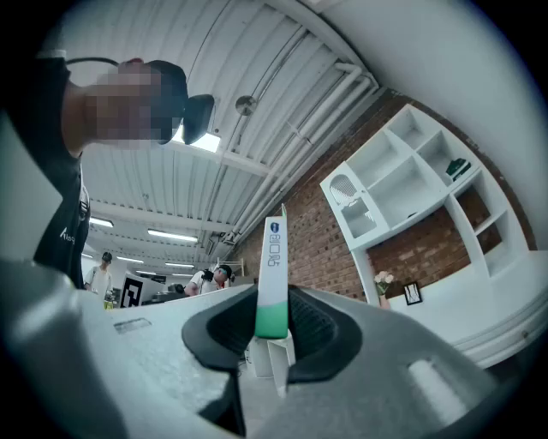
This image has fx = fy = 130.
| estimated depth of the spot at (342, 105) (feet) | 3.5 |
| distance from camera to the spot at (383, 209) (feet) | 2.9 |
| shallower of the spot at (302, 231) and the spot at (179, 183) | spot at (302, 231) |
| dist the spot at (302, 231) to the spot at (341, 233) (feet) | 1.9 |
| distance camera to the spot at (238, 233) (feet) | 10.5 |
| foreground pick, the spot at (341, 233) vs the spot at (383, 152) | spot at (383, 152) |
